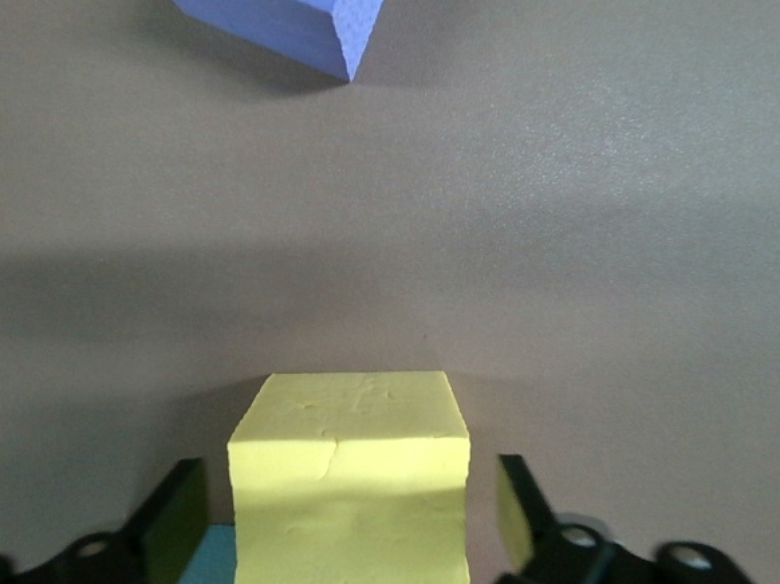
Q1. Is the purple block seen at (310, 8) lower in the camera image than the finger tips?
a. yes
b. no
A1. b

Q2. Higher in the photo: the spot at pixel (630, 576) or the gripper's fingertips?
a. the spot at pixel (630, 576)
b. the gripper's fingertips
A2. b

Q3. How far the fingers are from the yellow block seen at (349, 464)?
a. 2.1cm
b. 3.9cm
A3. b

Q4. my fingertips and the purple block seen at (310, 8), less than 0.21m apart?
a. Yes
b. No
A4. a

